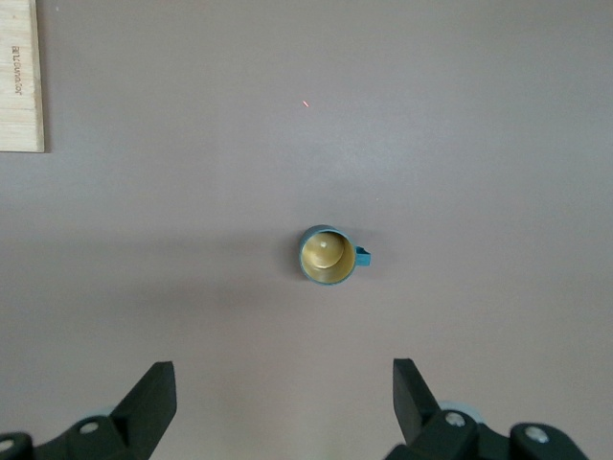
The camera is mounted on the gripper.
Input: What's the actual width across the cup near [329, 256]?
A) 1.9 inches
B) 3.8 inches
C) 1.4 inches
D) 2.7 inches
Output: B) 3.8 inches
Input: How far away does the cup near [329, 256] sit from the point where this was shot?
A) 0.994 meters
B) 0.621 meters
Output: B) 0.621 meters
